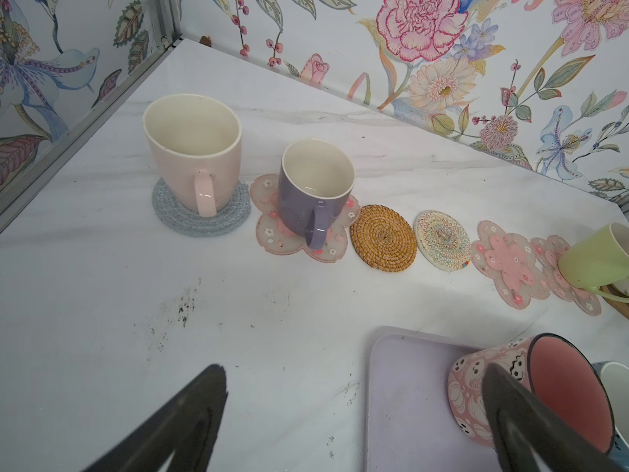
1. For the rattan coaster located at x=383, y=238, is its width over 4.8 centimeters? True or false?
true
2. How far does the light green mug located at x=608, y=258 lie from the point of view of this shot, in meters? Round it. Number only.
0.42
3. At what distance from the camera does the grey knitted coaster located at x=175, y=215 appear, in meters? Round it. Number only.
0.31
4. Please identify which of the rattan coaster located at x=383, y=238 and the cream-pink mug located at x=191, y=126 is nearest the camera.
cream-pink mug
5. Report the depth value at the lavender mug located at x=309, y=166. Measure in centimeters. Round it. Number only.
35
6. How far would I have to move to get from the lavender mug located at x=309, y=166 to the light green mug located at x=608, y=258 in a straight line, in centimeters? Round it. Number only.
48
